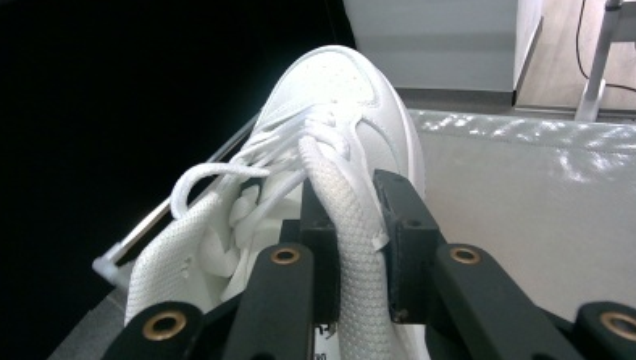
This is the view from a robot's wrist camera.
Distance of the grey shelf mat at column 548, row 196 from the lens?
Roughly 23.0 cm from the viewpoint.
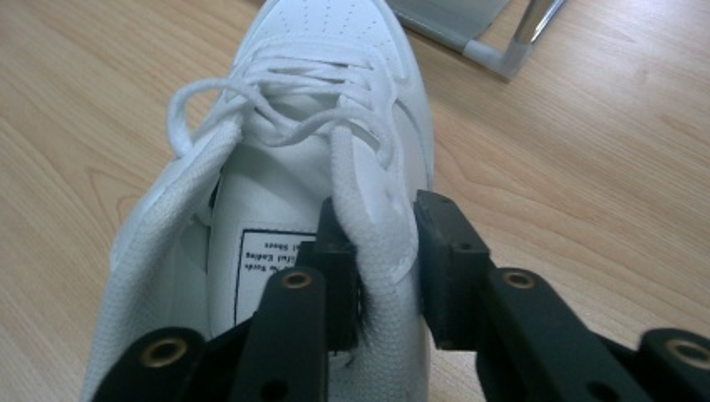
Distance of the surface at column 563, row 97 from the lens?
Roughly 22.3 cm from the viewpoint.
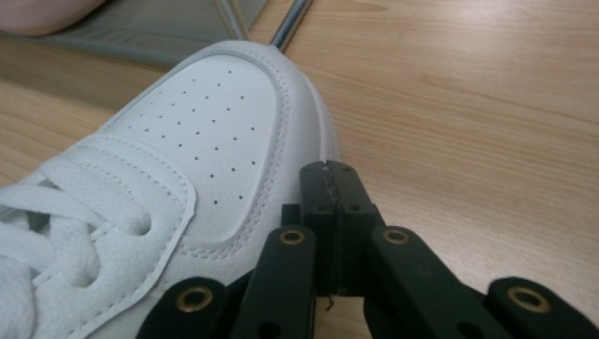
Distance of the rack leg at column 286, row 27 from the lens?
Roughly 19.7 cm from the viewpoint.
